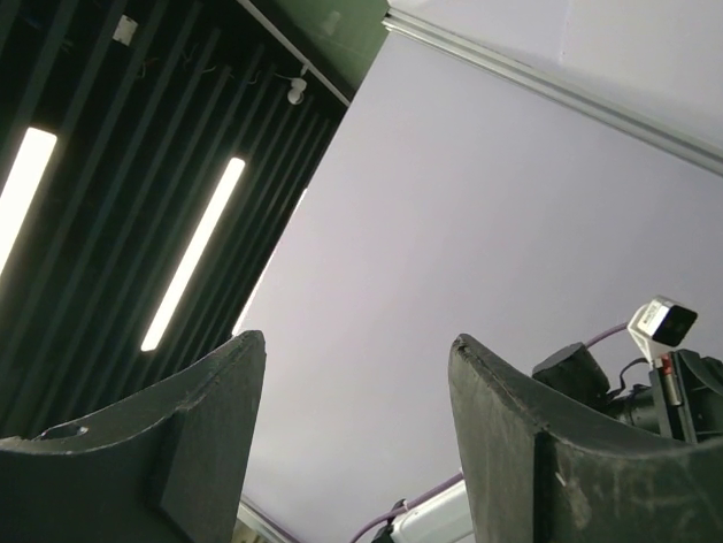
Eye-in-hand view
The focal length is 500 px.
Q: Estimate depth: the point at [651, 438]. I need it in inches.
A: 2.7 in.
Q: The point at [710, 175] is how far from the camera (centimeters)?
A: 78.8 cm.
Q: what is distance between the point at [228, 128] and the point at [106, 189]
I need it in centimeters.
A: 68.6 cm.
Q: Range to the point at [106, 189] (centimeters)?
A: 197.5 cm.
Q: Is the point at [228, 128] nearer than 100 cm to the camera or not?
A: No.
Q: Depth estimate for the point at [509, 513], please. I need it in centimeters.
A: 8.6 cm.
